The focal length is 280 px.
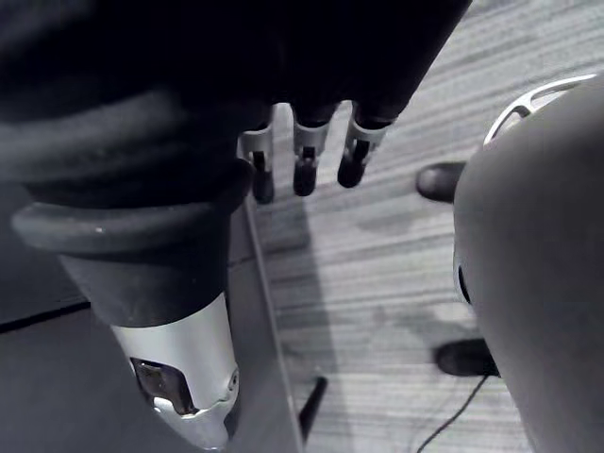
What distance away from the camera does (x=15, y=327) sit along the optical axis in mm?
175

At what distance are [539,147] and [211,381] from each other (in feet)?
0.537

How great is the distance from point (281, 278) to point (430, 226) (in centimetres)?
35.2

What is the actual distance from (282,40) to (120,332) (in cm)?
7.3

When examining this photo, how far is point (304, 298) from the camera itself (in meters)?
0.680

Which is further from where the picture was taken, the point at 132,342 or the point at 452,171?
the point at 452,171

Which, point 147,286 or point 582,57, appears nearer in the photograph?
point 147,286

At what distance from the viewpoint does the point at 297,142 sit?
15.2 cm

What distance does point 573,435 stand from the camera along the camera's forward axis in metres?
0.112

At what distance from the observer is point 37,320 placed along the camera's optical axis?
185mm

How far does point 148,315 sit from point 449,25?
10.0cm

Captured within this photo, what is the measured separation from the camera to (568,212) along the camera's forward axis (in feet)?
0.375

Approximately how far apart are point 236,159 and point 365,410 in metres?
0.732

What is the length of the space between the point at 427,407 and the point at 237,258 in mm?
517

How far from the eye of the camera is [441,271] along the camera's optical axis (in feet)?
1.819

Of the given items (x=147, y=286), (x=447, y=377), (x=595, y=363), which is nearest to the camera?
(x=147, y=286)

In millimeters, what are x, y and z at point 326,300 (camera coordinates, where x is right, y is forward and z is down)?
(72, 659, 147)

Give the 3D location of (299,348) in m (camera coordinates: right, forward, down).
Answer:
(0.012, 0.698, 0.273)

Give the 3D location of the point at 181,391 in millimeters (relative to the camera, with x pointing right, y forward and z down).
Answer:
(-30, 75, 41)

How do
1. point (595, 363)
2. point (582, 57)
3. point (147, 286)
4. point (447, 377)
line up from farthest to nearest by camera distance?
point (447, 377) → point (582, 57) → point (595, 363) → point (147, 286)

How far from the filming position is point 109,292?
60mm

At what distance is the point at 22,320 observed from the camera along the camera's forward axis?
178 millimetres

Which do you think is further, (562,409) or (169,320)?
(562,409)
